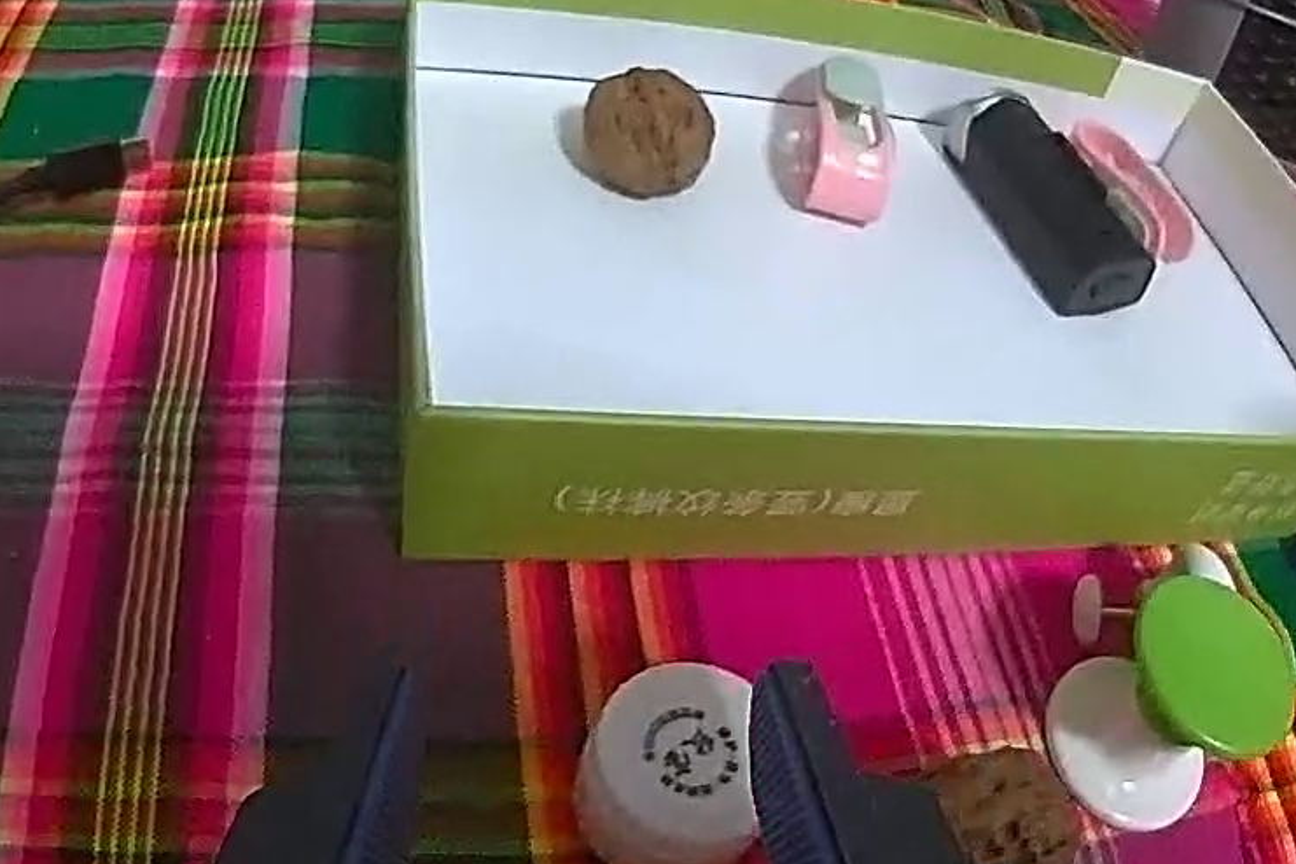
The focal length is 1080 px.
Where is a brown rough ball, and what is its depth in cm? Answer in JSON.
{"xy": [648, 125], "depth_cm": 22.3}
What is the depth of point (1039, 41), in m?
0.267
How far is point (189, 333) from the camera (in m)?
0.190
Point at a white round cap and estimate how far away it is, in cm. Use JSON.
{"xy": [667, 756], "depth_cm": 13.2}
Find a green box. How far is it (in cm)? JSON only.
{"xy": [716, 369], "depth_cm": 20.6}
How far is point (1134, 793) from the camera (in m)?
0.155
